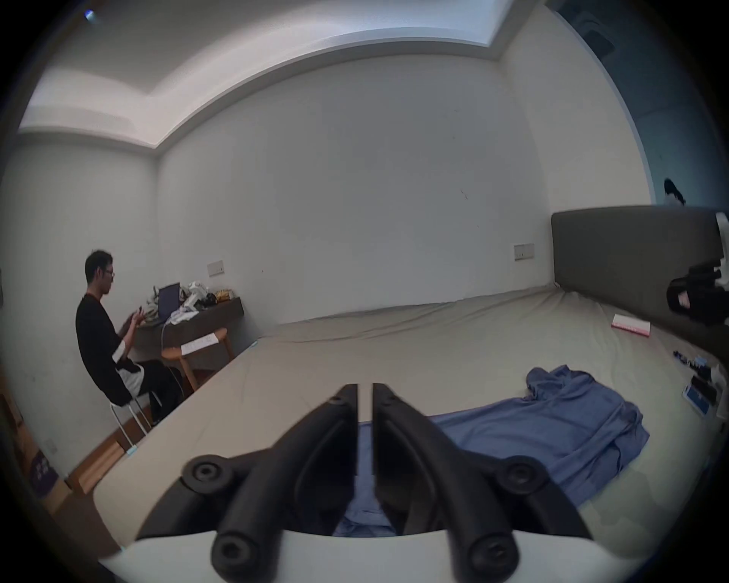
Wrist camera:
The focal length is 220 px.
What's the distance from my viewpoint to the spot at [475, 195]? ~44.3 inches.
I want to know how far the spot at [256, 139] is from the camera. ~45.4 inches.
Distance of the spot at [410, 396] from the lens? ~21.7 inches.
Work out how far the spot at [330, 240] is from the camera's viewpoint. ~50.2 inches.
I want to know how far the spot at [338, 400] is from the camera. ~3.4 inches.
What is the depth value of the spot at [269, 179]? ~48.0 inches.
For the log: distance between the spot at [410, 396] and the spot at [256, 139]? ~68.9 inches.
